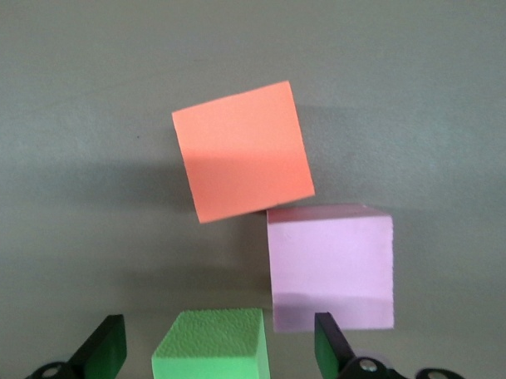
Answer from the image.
is the pink block at (331, 251) more right than the gripper fingers
Answer:
yes
Give the along-axis distance from the fingertip plane to the green block at (211, 356). Answer in cm. A rough figure will do. Just the number.
Answer:
1
Are the gripper and the green block at (211, 356) aligned to within 1.8 cm?
Answer:
no
